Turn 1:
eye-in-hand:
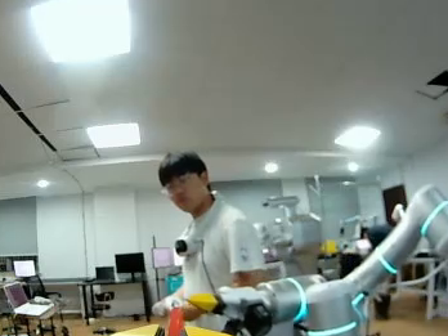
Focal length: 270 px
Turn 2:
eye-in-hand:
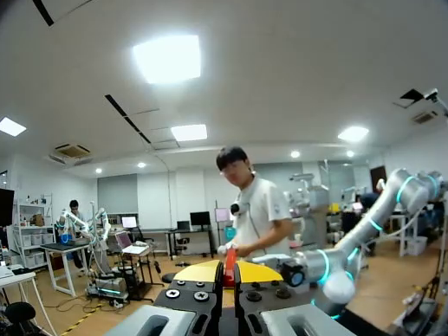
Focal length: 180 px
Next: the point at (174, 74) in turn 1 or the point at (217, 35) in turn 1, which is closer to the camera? the point at (217, 35) in turn 1
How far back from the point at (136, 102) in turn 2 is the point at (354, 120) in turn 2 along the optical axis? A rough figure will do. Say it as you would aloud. three feet
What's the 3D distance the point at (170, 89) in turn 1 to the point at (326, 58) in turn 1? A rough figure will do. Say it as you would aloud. five feet
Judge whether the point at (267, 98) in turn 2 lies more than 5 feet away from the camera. yes
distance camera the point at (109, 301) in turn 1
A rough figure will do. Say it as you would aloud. eleven feet
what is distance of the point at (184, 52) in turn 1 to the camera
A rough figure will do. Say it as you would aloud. six feet
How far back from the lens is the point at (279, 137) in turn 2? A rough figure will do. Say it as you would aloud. thirteen feet
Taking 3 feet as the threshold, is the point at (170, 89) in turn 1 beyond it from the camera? yes
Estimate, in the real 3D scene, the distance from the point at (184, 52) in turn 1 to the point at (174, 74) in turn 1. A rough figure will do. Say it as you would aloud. one foot
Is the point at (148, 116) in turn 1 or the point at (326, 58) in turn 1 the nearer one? the point at (326, 58) in turn 1
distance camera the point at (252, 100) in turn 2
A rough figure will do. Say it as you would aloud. eight feet
